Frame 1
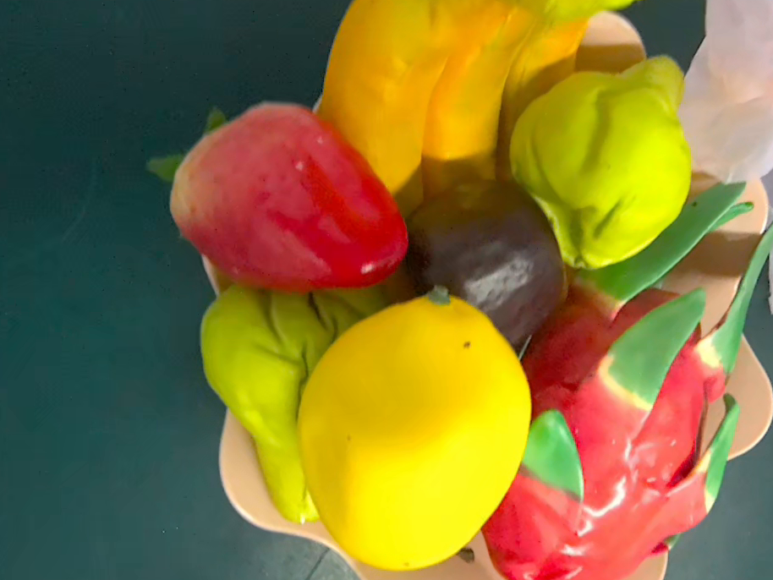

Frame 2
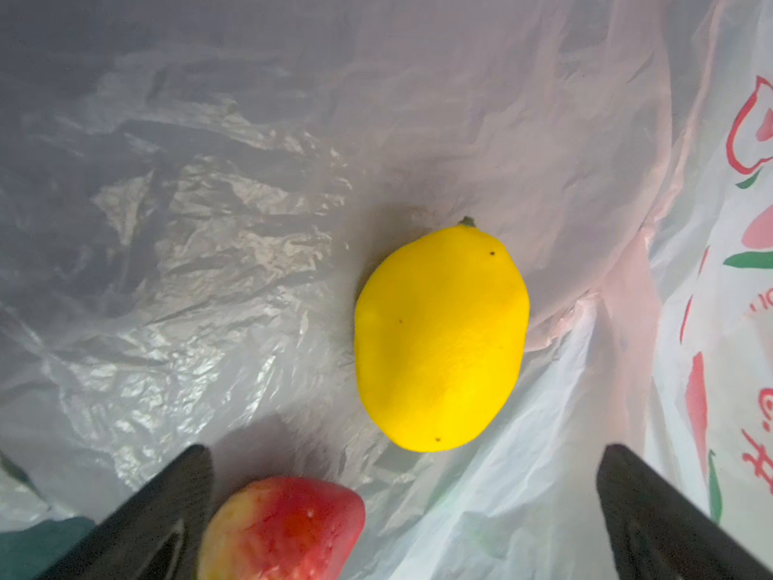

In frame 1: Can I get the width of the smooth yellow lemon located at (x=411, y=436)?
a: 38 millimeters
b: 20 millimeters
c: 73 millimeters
c
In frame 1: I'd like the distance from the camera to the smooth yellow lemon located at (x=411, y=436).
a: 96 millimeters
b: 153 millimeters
b
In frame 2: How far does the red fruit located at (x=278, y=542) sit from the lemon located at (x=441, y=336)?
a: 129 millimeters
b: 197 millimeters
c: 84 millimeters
c
